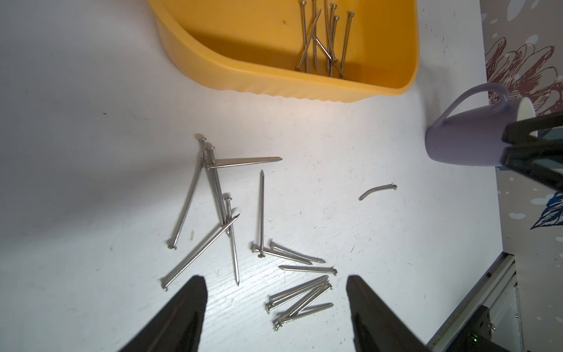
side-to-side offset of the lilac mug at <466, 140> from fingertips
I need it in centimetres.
Right: 26.2 centimetres.

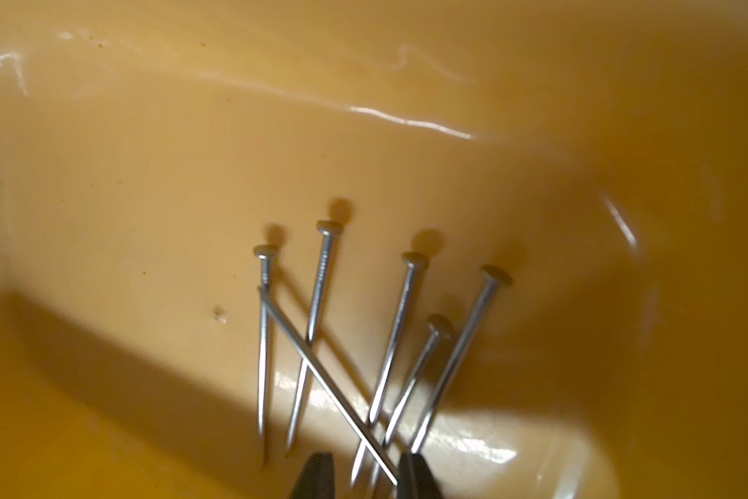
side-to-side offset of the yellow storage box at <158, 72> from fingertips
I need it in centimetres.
Left: 5.9 centimetres.

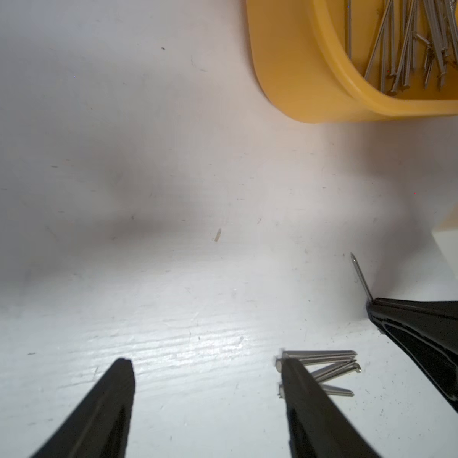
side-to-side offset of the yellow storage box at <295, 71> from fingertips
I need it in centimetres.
Right: 4.0 centimetres.

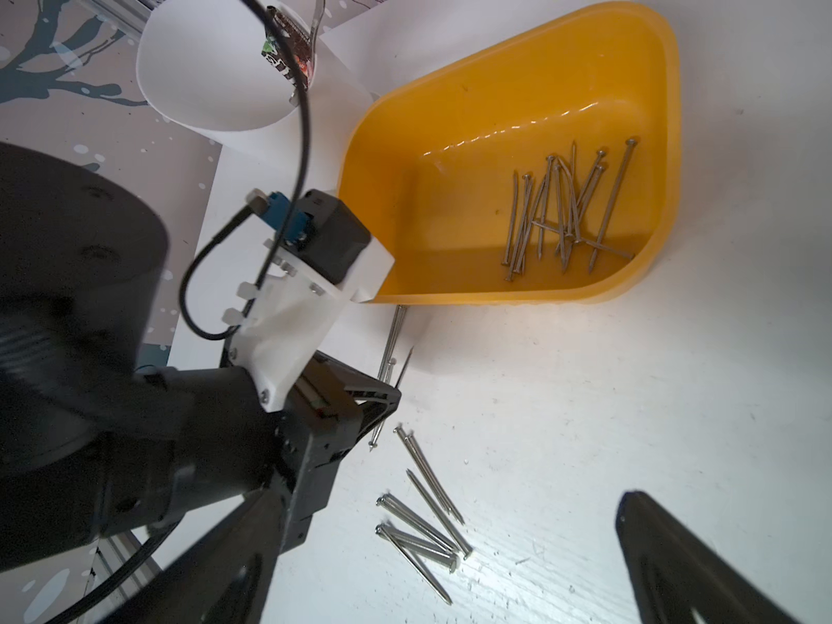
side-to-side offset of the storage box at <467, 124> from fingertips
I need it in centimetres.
Right: 1.4 centimetres.

